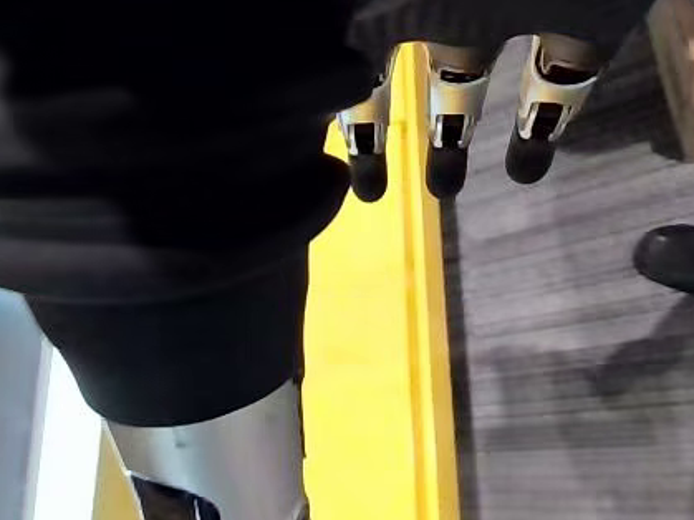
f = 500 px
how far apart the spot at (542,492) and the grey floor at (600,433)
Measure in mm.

94 mm

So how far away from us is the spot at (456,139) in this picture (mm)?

167 mm

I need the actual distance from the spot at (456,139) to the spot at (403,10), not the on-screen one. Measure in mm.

105 mm

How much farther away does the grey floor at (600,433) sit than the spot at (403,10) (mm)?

457 mm

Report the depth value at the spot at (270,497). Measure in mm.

70 mm

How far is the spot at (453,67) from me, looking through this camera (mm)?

132 mm

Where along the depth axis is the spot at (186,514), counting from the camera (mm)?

67 mm

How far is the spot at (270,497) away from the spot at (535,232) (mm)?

624 mm

